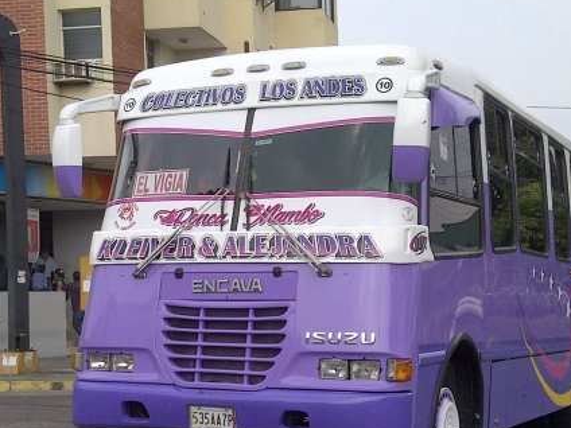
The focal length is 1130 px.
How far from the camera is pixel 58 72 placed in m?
23.2

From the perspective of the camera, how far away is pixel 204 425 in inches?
265

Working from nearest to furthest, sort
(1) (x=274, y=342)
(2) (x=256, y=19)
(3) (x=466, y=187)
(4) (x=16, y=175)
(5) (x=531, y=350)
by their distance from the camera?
(1) (x=274, y=342) → (3) (x=466, y=187) → (5) (x=531, y=350) → (4) (x=16, y=175) → (2) (x=256, y=19)

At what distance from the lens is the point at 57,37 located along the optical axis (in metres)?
23.6

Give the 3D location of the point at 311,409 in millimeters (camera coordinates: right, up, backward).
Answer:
(150, -1122, -6478)

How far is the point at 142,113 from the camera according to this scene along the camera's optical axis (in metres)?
7.75

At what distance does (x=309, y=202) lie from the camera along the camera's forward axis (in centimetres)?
699

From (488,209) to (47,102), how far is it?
640 inches

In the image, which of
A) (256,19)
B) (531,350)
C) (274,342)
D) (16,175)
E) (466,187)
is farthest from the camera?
(256,19)

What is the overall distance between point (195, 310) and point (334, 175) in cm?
119

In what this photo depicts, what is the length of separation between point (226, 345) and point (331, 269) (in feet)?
2.55

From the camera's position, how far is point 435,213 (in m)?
7.24

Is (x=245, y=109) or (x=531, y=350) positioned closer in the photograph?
(x=245, y=109)

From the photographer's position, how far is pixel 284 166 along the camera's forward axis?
716 cm

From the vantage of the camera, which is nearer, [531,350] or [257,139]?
[257,139]

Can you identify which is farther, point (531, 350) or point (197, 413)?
point (531, 350)

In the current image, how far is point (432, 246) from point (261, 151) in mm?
1246

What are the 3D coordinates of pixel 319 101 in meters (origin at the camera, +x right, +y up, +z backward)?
(0.22, 0.72, -7.25)

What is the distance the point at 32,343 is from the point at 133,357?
1738 cm

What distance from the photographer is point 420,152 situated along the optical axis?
6488 mm

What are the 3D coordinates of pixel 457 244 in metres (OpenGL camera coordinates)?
(1.16, -0.21, -7.64)

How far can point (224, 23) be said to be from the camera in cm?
2810

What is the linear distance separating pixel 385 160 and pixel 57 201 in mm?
20290
